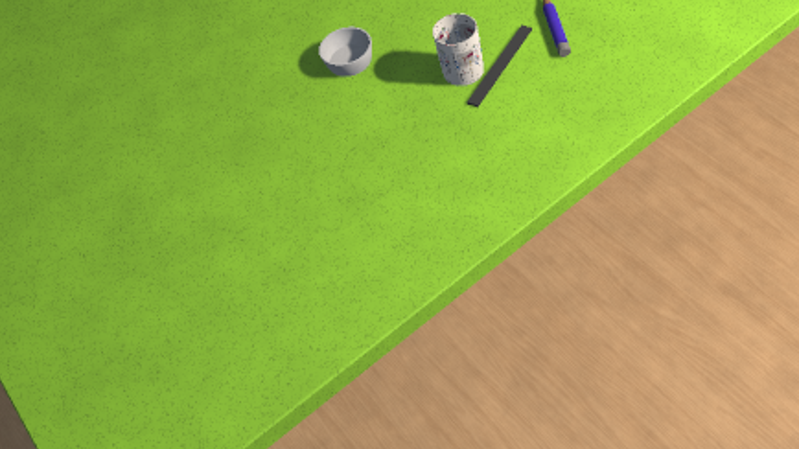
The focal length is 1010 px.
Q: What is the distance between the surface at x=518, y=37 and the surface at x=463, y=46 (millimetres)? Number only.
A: 106
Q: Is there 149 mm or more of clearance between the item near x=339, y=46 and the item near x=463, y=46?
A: no
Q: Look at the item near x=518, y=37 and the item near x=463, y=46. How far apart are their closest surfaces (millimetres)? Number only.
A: 6
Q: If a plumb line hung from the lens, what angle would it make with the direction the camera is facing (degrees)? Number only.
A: 37
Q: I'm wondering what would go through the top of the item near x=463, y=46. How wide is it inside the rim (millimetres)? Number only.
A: 49
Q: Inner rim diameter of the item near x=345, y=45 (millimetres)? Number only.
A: 61
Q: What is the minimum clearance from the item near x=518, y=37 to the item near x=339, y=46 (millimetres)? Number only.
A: 141
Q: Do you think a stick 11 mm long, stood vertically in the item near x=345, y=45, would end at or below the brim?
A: yes
